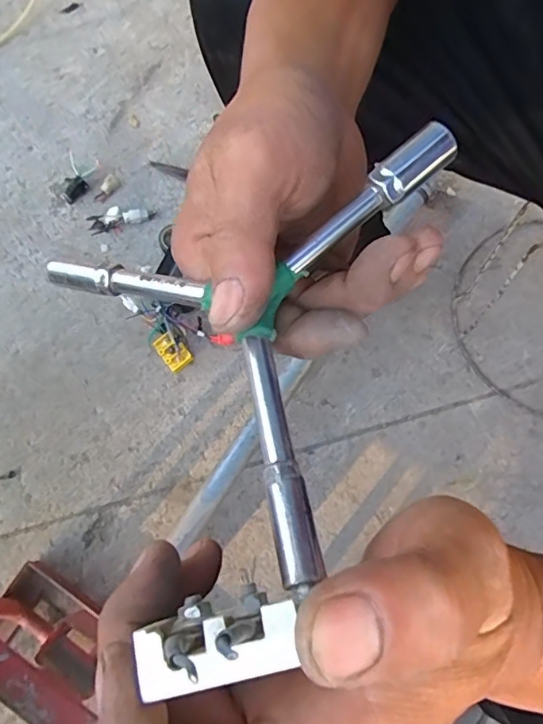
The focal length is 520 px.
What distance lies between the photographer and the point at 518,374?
72.8cm

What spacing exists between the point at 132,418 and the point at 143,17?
0.746m

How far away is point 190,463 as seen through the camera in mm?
709

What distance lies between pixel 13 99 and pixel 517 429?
97.1 centimetres

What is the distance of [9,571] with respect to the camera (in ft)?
2.191

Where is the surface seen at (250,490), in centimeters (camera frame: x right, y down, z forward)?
(-2.9, 17.4, 70.3)

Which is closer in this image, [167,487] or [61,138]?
[167,487]

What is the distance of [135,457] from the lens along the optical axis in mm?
709

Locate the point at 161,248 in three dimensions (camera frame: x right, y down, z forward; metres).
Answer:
(-0.172, -0.178, 0.812)

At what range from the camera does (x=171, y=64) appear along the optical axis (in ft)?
3.009

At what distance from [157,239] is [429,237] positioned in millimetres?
687

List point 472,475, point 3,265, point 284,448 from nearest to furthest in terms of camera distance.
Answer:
point 284,448
point 472,475
point 3,265

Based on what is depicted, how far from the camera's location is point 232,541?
676 mm

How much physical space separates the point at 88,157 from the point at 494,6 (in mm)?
713

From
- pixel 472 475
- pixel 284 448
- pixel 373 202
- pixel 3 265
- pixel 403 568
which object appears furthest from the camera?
pixel 3 265

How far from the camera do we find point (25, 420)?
0.726m

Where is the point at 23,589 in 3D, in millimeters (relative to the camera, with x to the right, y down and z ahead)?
(-310, 284, 647)

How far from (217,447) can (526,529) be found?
420 mm

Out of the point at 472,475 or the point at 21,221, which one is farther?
the point at 21,221

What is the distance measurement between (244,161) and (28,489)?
65.7cm

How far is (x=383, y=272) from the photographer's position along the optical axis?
184 millimetres

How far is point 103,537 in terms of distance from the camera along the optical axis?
680 millimetres

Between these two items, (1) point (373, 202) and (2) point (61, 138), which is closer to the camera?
(1) point (373, 202)
